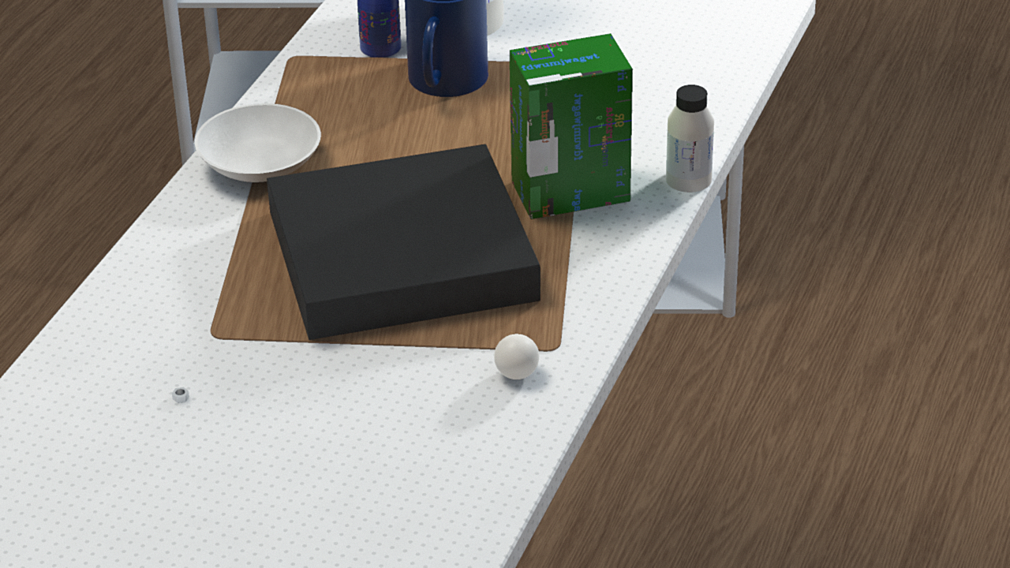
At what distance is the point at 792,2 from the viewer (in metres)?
2.612

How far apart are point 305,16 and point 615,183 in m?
2.208

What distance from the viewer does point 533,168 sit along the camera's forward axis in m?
2.259

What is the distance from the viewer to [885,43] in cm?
430.5

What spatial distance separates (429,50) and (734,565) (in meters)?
1.120

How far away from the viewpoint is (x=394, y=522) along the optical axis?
1.964m

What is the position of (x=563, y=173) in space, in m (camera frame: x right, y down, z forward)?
(0.056, -0.105, 2.272)

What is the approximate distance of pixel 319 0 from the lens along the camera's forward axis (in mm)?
3373

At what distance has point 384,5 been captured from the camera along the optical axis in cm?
249.5

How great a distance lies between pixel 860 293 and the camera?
372.3 centimetres

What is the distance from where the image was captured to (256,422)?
2067 mm

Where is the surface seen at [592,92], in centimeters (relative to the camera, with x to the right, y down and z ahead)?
(8.2, -17.8, 222.6)

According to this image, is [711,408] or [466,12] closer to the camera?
[466,12]

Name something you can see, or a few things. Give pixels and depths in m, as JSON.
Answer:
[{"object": "nut", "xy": [180, 394], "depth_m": 2.098}, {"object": "bottle", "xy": [690, 140], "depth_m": 2.293}]

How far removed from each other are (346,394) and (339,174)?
0.279m

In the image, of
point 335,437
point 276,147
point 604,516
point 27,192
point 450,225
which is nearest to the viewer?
point 335,437

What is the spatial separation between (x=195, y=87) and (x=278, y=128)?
1860 millimetres

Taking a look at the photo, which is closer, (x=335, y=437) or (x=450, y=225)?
(x=335, y=437)
